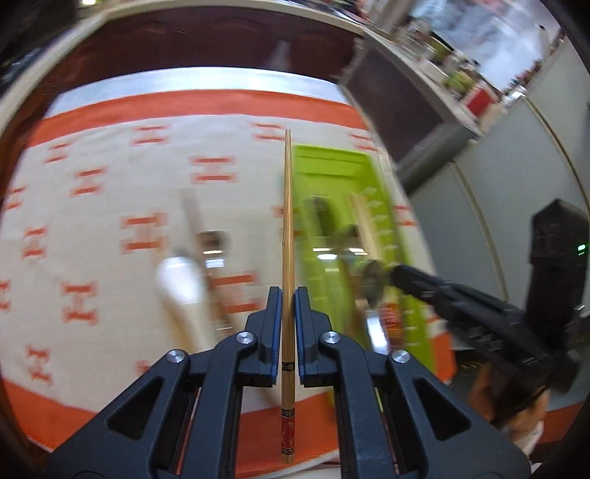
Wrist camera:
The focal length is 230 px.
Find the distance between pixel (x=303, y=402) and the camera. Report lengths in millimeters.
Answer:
It's about 179 mm away.
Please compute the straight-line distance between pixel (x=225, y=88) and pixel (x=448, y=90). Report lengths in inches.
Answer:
I get 31.4 in.
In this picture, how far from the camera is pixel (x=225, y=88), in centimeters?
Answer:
Around 33.8 cm.
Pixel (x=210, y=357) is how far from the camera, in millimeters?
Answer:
It's about 69 mm away.
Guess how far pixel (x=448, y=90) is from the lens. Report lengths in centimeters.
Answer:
56.9 cm from the camera.
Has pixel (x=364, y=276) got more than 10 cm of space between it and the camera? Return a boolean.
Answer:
true
